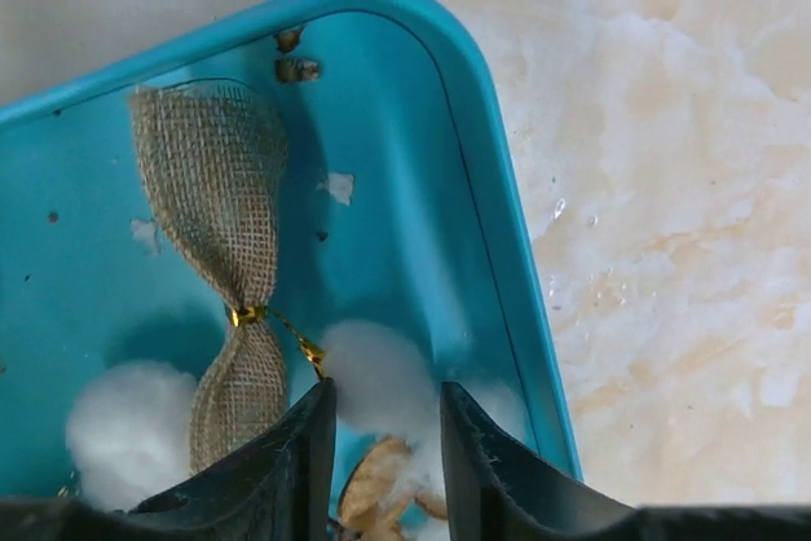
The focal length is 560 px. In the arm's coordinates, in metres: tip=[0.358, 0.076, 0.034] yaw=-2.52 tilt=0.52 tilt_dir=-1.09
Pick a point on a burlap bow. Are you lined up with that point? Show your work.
Burlap bow: pixel (206, 126)
Where the gripper would land: (385, 378)
Error right in the picture: about -0.039 m
Error up in the picture: about 0.067 m
Picture right, in the arm's axes = (cos(yaw), sin(yaw)) = (cos(-2.52), sin(-2.52)) = (-0.813, -0.582)
Picture up, in the arm's axes = (-sin(yaw), cos(yaw)) = (0.582, -0.813)
Move = error right * picture right + error up * picture up = -0.039 * (-0.813, -0.582) + 0.067 * (0.582, -0.813) = (0.071, -0.032) m
Target = tip + move = (0.358, 0.076) + (0.071, -0.032) = (0.429, 0.044) m
Length of the move = sqrt(0.071^2 + (-0.032)^2) = 0.078 m
Lined up (within 0.02 m)? 0.078 >= 0.02, so no
